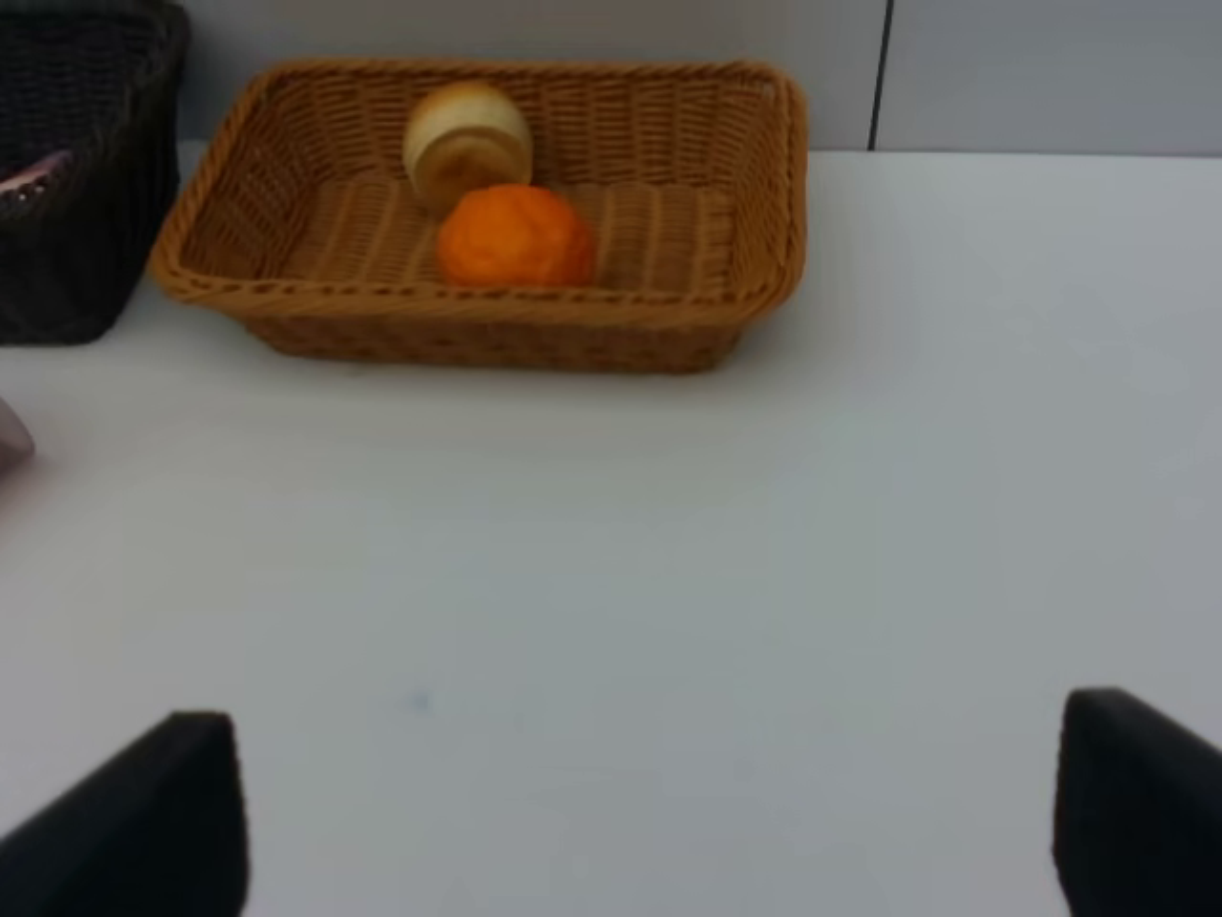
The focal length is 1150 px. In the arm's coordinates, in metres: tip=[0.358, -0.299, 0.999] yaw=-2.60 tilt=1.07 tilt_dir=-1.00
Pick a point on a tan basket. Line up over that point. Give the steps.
Tan basket: pixel (480, 342)
Going straight down, the gripper lands: below the picture
Error right in the picture ≈ -0.080 m
Error up in the picture ≈ 0.332 m
Picture right, in the arm's axes = (cos(yaw), sin(yaw)) = (cos(-2.60), sin(-2.60)) = (-0.857, -0.516)
Picture up, in the arm's axes = (-sin(yaw), cos(yaw)) = (0.516, -0.857)
Move = error right × picture right + error up × picture up = -0.080 × (-0.857, -0.516) + 0.332 × (0.516, -0.857) = (0.240, -0.243) m
Target = tip + move = (0.358, -0.299) + (0.240, -0.243) = (0.598, -0.542) m
Distance to move = √(0.240² + (-0.243)²) = 0.342 m
Lined up before moving (within 0.02 m)? 0.342 ≥ 0.02, so no
